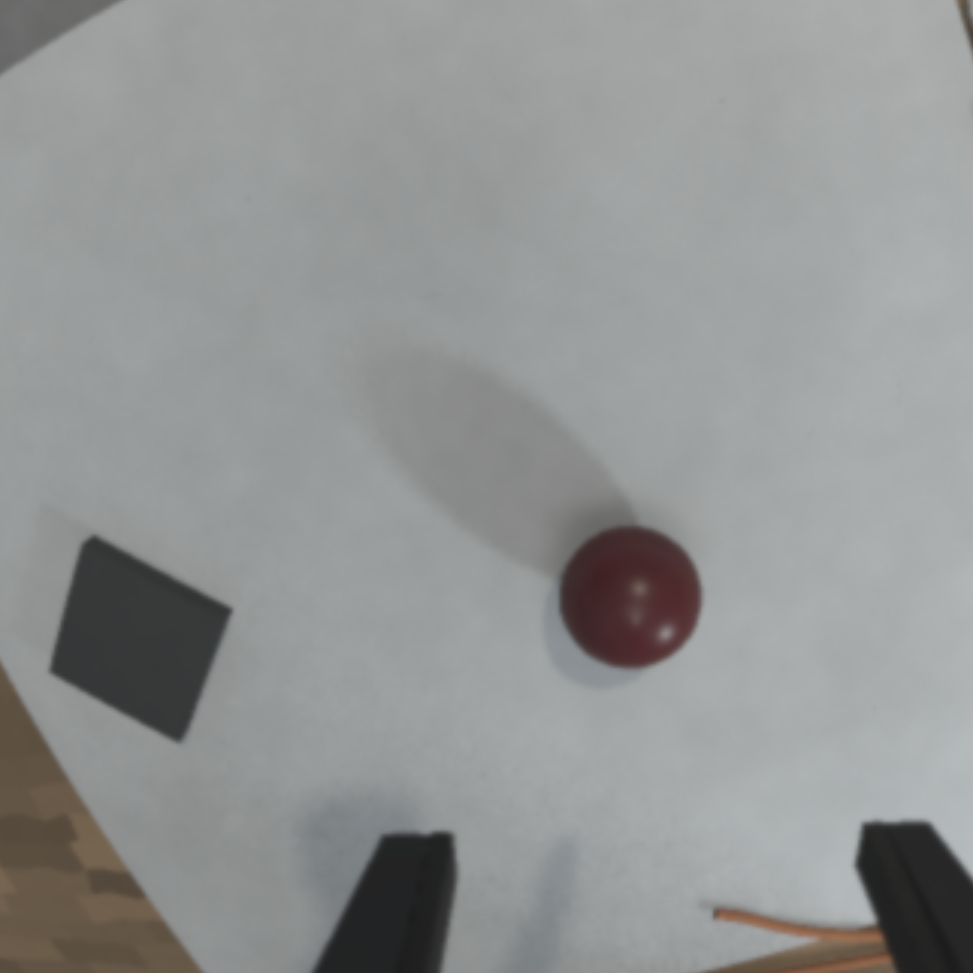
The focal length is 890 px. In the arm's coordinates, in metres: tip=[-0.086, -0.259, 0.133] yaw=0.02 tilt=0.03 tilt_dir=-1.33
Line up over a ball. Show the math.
Ball: at (630, 596)
Going straight down, the gripper lands at: (608, 464)
Gap right in the picture ≈ 0.004 m
Gap up in the picture ≈ -0.023 m
Picture right, in the arm's axes = (cos(yaw), sin(yaw)) = (cos(0.02), sin(0.02)) = (1.000, 0.020)
Picture up, in the arm's axes = (-sin(yaw), cos(yaw)) = (-0.020, 1.000)
Move = gap right × picture right + gap up × picture up = 0.004 × (1.000, 0.020) + (-0.023) × (-0.020, 1.000) = (0.004, -0.023) m
New position = tip + move = (-0.086, -0.259) + (0.004, -0.023) = (-0.082, -0.282) m
Length of the move = √(0.004² + (-0.023)²) = 0.023 m
Lined up already (within 0.02 m)? 0.023 ≥ 0.02, so no
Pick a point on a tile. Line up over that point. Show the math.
Tile: at (137, 639)
Going straight down, the gripper lands at: (608, 464)
Gap right in the picture ≈ -0.141 m
Gap up in the picture ≈ -0.047 m
Picture right, in the arm's axes = (cos(yaw), sin(yaw)) = (cos(0.02), sin(0.02)) = (1.000, 0.020)
Picture up, in the arm's axes = (-sin(yaw), cos(yaw)) = (-0.020, 1.000)
Move = gap right × picture right + gap up × picture up = -0.141 × (1.000, 0.020) + (-0.047) × (-0.020, 1.000) = (-0.140, -0.050) m
New position = tip + move = (-0.086, -0.259) + (-0.140, -0.050) = (-0.226, -0.309) m
Length of the move = √((-0.140)² + (-0.050)²) = 0.149 m
Lined up already (within 0.02 m)? 0.149 ≥ 0.02, so no
